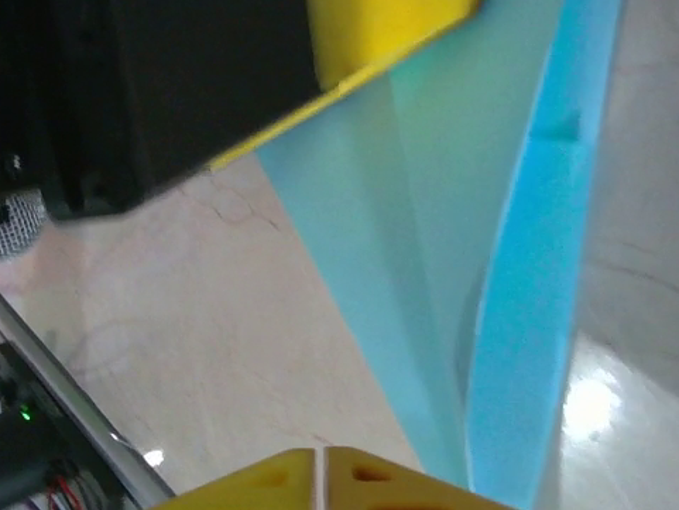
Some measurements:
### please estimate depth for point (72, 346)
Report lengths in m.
Approx. 0.317 m

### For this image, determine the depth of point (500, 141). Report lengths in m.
Approx. 0.111 m

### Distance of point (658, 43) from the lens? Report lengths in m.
Approx. 0.090 m

